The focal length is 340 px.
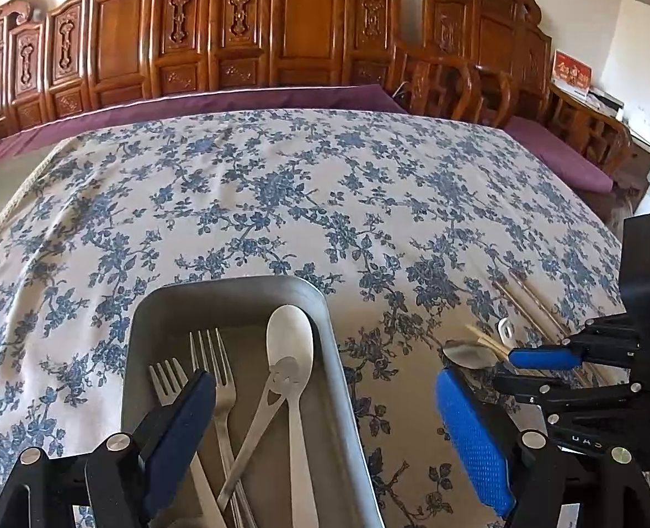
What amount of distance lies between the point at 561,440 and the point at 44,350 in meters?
0.374

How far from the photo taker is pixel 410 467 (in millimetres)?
184

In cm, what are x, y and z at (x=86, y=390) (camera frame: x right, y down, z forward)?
(-17.9, 9.1, 19.4)

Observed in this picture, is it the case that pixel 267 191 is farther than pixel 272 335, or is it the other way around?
pixel 267 191

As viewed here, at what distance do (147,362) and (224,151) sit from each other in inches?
13.86

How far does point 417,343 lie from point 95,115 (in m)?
1.271

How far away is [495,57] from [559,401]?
1534 millimetres

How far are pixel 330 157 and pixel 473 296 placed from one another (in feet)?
0.918

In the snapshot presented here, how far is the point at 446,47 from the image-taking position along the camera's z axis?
112.2 centimetres

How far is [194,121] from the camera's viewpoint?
1.785 ft

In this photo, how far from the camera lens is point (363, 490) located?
146 mm

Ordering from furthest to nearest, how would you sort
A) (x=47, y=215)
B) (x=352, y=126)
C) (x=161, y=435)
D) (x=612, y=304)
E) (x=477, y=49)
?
(x=477, y=49), (x=352, y=126), (x=47, y=215), (x=612, y=304), (x=161, y=435)

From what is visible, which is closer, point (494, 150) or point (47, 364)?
point (47, 364)

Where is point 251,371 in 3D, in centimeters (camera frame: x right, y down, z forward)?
(-5.1, 7.4, 22.3)

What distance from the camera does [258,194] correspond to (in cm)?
38.2

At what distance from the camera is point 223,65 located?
103.8cm

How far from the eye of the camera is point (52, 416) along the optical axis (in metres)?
0.171

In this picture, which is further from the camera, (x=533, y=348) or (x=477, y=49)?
(x=477, y=49)

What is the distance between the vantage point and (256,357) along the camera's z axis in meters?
0.231

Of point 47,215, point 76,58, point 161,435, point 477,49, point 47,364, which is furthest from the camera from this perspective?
point 477,49

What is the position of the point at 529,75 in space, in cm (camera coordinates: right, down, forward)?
(95.1, -89.9, 119.7)

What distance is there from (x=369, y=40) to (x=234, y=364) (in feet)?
4.192

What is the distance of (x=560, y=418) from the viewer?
0.142 m
